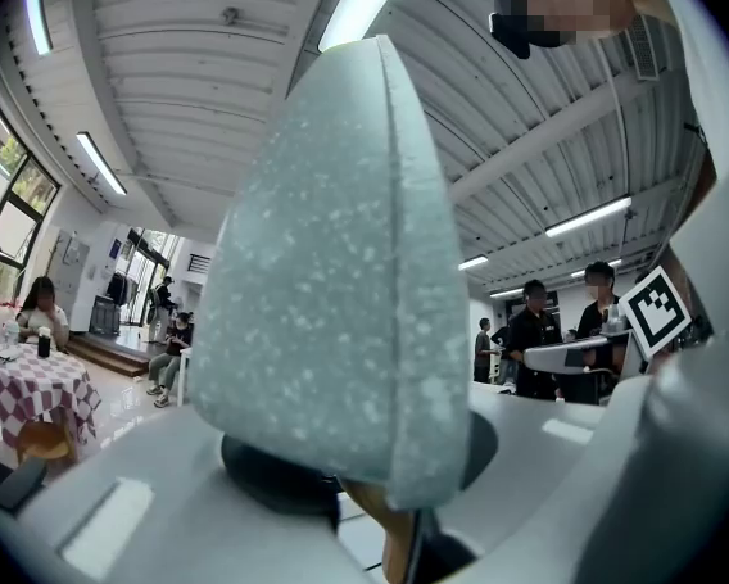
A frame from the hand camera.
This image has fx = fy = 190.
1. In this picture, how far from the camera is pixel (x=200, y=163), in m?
Somewhere near 1.708 meters.
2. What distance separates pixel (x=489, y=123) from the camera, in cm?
Its depth is about 130.4 centimeters.
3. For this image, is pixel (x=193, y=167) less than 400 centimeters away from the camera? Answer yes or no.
Yes
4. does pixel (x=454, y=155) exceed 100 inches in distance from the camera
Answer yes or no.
No
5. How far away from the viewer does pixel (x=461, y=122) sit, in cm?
I'd estimate 136.0 centimeters.
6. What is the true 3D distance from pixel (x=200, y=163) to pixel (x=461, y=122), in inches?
Best guess: 120.0 inches.
